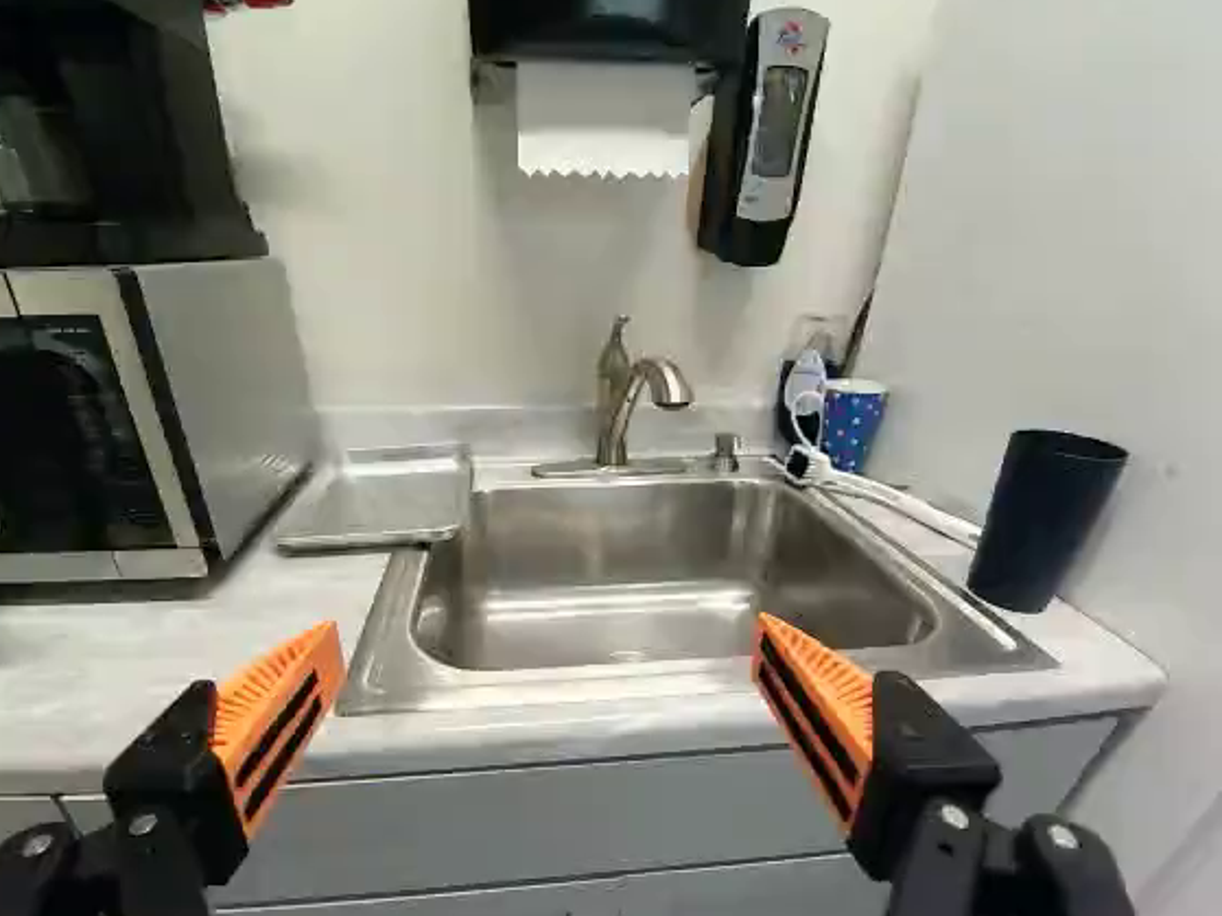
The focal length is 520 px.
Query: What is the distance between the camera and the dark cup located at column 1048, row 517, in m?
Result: 0.478 m
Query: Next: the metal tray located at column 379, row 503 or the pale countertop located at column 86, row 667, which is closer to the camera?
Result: the pale countertop
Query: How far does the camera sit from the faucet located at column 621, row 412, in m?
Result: 0.782 m
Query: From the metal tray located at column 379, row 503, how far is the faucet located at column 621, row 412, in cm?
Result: 37.7 cm
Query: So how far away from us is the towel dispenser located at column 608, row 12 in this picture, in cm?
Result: 52.4 cm
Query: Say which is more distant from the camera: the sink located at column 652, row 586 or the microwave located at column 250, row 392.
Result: the sink
